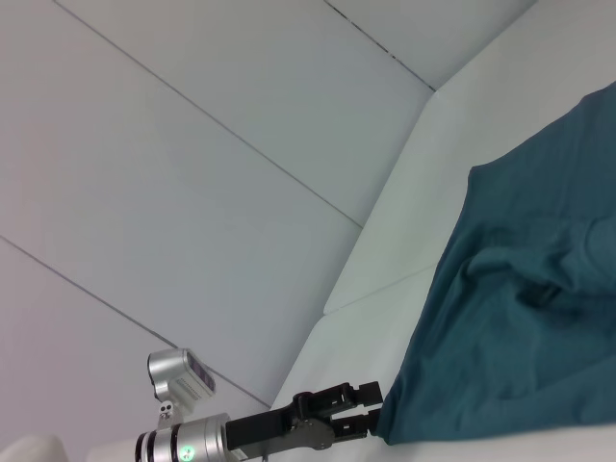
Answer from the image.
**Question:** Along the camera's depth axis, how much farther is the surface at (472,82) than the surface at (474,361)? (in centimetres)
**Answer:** roughly 58.1 cm

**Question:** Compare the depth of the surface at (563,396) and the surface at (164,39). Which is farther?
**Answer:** the surface at (164,39)

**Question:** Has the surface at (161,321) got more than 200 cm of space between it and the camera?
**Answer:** no

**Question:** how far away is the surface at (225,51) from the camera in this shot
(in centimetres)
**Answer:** roughly 112.7 cm

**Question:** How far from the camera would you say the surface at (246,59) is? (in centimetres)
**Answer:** roughly 114.1 cm

